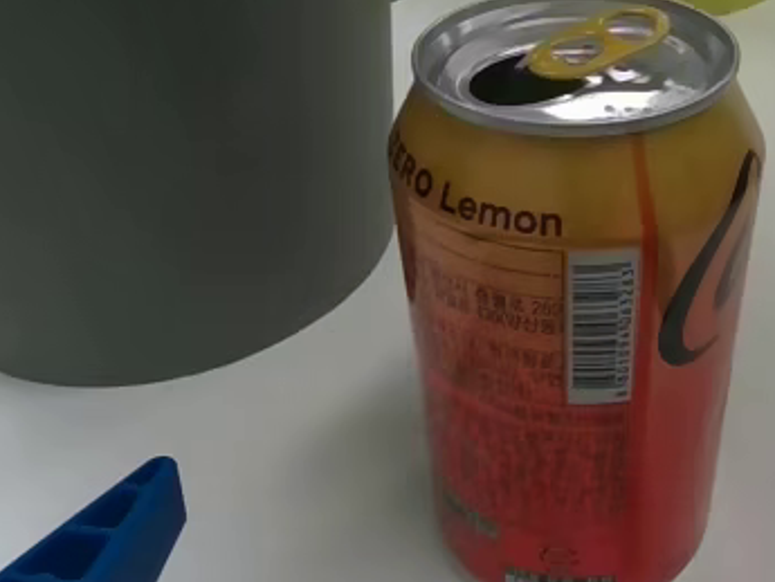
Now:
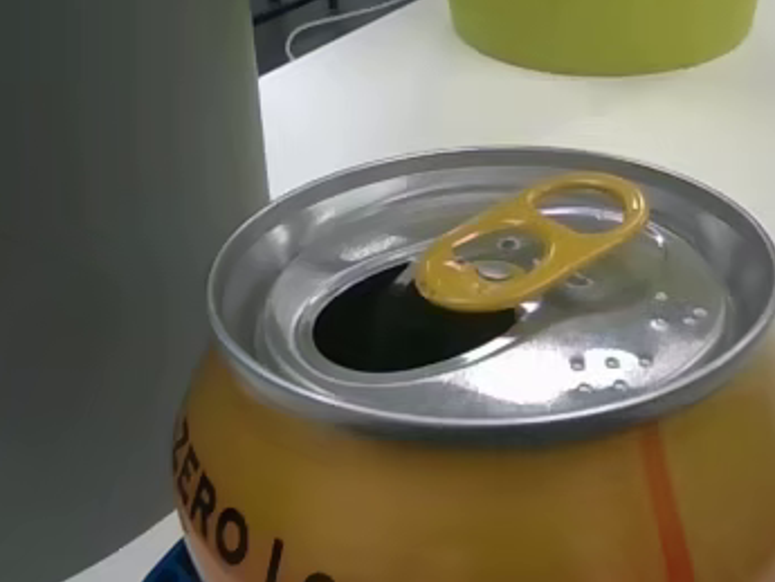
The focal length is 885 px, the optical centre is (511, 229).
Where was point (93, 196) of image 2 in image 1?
[291, 48]
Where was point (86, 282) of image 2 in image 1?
[280, 113]
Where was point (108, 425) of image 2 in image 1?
[283, 230]
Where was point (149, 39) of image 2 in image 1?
out of view
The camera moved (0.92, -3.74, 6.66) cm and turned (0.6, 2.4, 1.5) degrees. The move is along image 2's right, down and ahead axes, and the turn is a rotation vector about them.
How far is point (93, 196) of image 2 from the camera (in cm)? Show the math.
In image 1: (291, 48)
Lens distortion: small
Corrected for the turn = (291, 48) rotated by (-0.6, -2.4, -1.5) degrees = (247, 62)
Parallax in x = 247 − 93 = 154 px
Pixels from centre = 247 − 511 = -264 px
Depth = (focal length × move right − pixels from centre × move ahead) / parallax = (885 × 0.92 − (-264) × 6.66) / 154 = (814.2 − (-1758.24)) / 154 = 2572.44 / 154 = 16.7 cm
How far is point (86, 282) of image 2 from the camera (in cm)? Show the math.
In image 1: (280, 113)
Lens distortion: small
Corrected for the turn = (280, 113) rotated by (-0.6, -2.4, -1.5) degrees = (237, 128)
Parallax in y = 128 − 282 = -154 px
Pixels from centre = 128 − 229 = -101 px
Depth = (focal length × move down − pixels from centre × move ahead) / parallax = (885 × (-3.74) − (-101) × 6.66) / (-154) = (-3309.9 − (-672.66)) / (-154) = -2637.24 / (-154) = 17.1 cm
